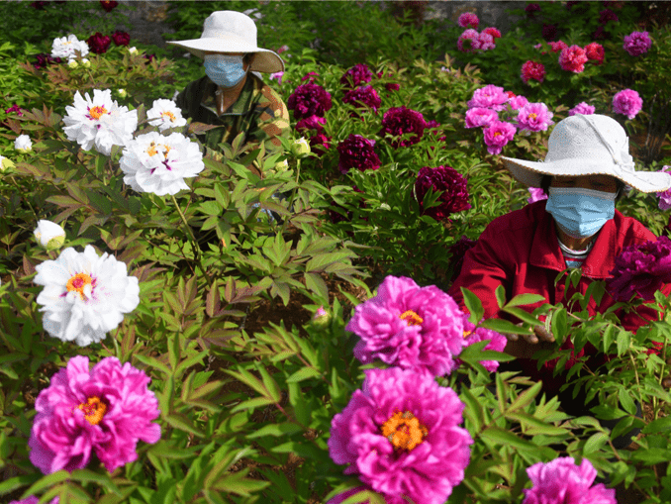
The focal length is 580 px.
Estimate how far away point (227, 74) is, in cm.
178.2
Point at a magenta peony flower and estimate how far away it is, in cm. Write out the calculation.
Position in the image: (404, 437)
Endpoints: (352, 397), (461, 480)
Apparent size = √((461 - 352)² + (480 - 397)²) = 137 px
Real size ≈ 15.7 cm
Distance from the camera = focal length × real size / apparent size = 580 × 15.7 / 137 = 66.5 cm
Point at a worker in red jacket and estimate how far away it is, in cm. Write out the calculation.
Position in the image: (563, 240)
Endpoints: (525, 370), (599, 115)
Apparent size = √((599 - 525)² + (370 - 115)²) = 266 px
Real size ≈ 59.1 cm
Distance from the camera = focal length × real size / apparent size = 580 × 59.1 / 266 = 128.9 cm
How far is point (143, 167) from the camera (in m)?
0.978
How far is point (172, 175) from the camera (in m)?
0.982
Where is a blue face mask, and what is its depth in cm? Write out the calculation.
Position in the image: (580, 210)
Endpoints: (545, 206), (613, 213)
Apparent size = √((613 - 545)² + (213 - 206)²) = 68 px
Real size ≈ 14.7 cm
Distance from the camera = focal length × real size / apparent size = 580 × 14.7 / 68 = 125.4 cm
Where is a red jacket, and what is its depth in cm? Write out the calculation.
Position in the image: (538, 269)
Endpoints: (463, 267), (669, 285)
Apparent size = √((669 - 463)² + (285 - 267)²) = 207 px
Real size ≈ 46.8 cm
Distance from the camera = focal length × real size / apparent size = 580 × 46.8 / 207 = 131.1 cm
